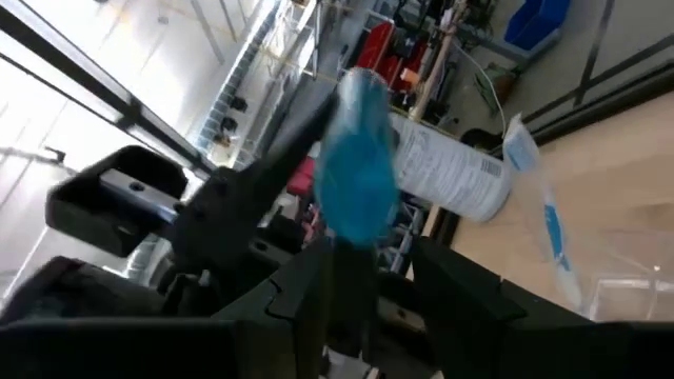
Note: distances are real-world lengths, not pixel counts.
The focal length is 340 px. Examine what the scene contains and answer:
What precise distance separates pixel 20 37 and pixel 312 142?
1849mm

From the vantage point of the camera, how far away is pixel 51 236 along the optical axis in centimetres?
272.2

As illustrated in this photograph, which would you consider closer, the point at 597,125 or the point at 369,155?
the point at 369,155

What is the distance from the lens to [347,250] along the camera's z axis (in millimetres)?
140

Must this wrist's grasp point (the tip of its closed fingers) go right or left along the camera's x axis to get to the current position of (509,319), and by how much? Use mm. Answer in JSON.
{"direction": "right", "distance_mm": 19}

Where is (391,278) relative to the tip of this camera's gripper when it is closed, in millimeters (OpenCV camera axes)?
(20, 32, 86)

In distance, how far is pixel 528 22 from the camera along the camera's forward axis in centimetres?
266.6

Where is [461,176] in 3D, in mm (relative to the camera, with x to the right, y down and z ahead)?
(181, -22, 496)

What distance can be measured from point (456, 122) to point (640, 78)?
3.520 m

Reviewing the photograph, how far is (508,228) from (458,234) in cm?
15.7

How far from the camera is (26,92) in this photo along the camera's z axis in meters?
2.165

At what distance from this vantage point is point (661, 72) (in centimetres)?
30.2

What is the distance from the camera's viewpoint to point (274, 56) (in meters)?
4.629

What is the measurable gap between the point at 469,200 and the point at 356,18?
16.474 feet

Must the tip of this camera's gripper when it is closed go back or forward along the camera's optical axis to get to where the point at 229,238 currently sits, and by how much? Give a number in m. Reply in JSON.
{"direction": "forward", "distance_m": 0.023}

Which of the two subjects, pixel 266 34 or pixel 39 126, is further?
pixel 266 34

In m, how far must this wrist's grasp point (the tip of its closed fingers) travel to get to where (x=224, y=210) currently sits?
0.060

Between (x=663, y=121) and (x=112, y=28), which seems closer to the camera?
(x=663, y=121)

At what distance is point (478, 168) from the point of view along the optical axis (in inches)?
19.69

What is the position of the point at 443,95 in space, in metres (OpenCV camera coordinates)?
(1.271, -1.157, 4.070)

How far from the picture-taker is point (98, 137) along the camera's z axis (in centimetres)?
288.7

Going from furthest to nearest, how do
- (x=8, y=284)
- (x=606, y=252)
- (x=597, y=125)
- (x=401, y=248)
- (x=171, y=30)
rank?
(x=171, y=30) > (x=8, y=284) > (x=401, y=248) > (x=597, y=125) > (x=606, y=252)

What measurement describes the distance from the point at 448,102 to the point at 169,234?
13.916 ft

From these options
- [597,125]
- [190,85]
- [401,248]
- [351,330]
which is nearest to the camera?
[351,330]

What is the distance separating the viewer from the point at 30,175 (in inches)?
94.34

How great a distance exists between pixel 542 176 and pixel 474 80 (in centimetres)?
351.0

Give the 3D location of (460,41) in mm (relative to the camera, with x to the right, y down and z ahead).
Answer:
(1113, -1362, 3064)
